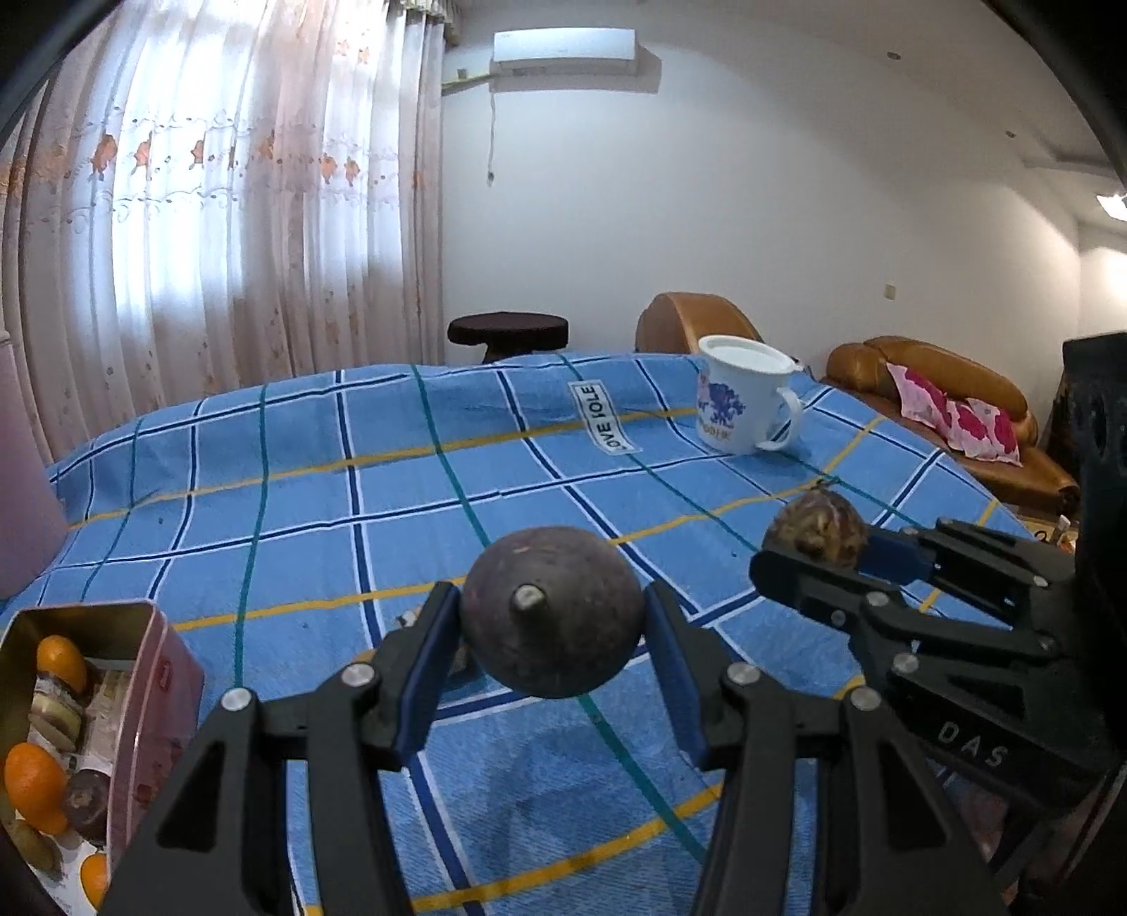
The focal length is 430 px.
How wide is the round dark purple fruit at (x=553, y=610) from the gripper's point of view (m)? Format: JSON -> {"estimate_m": 0.047}
How far off is the round dark purple fruit at (x=553, y=610) from whoever took this picture (m)? Format: JSON -> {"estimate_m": 0.095}
What is the direct line distance between the dark stool at (x=508, y=332) and the round dark purple fruit at (x=553, y=610) (m)? Format: JSON -> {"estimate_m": 1.956}
